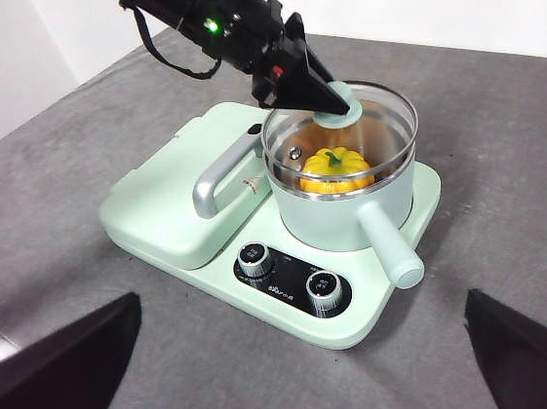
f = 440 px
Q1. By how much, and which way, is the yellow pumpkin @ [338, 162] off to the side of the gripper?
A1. Right by 1.6 inches

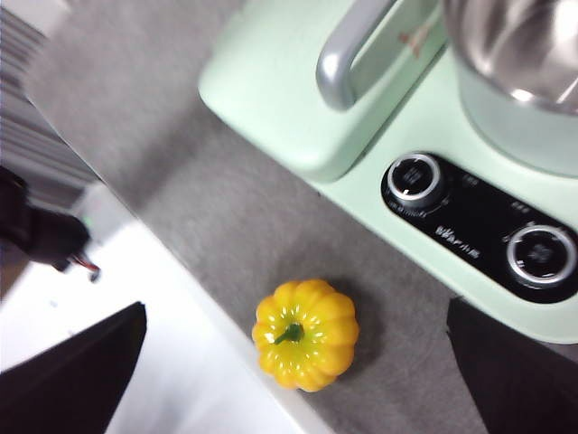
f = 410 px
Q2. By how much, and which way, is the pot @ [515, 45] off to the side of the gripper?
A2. Right by 5.7 inches

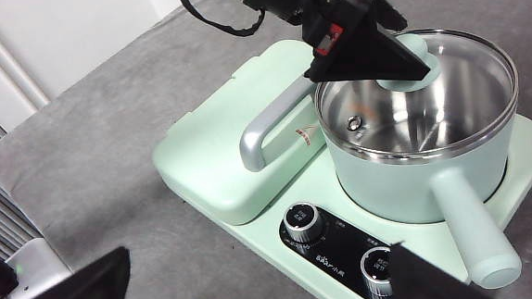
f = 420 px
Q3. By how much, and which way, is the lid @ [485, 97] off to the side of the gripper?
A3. Right by 7.1 inches

